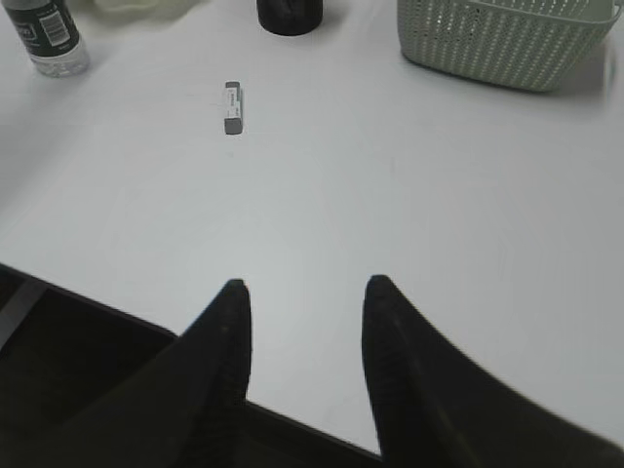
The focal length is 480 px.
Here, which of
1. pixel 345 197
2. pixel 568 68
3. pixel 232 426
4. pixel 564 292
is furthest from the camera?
pixel 568 68

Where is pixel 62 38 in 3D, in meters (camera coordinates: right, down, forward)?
(-0.243, -0.172, 0.466)

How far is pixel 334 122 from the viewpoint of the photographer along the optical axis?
461mm

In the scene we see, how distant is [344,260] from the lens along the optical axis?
374 mm

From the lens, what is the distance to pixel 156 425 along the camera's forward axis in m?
0.064

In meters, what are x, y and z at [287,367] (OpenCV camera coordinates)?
(-0.018, 0.103, 0.327)

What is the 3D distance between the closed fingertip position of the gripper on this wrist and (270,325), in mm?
231

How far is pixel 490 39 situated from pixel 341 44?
0.525 feet

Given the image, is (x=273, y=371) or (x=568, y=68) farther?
(x=568, y=68)

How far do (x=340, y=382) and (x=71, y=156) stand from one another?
1.019 ft

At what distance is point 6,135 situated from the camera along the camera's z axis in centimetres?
45.1

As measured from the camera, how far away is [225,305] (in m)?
0.101

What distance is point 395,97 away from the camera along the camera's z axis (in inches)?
18.95

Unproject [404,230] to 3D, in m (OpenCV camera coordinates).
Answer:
(0.073, 0.012, 0.390)

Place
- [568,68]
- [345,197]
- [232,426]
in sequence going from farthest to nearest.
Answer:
[568,68] → [345,197] → [232,426]

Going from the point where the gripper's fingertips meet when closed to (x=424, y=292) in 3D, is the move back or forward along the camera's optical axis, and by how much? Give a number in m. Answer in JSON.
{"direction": "forward", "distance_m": 0.238}

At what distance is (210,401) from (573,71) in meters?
0.493

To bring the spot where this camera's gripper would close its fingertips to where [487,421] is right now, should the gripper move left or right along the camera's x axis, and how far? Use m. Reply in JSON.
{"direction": "right", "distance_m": 0.024}

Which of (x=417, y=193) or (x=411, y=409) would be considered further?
(x=417, y=193)

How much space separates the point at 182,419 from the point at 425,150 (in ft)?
1.326

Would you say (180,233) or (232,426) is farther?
(180,233)

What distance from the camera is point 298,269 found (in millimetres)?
369

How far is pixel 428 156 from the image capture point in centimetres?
43.6

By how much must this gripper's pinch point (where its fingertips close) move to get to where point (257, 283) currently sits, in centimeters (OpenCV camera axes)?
(-4.2, 2.5, 24.2)

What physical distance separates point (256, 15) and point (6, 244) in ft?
1.175

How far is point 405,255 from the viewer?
377 mm

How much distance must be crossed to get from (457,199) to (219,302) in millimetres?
339
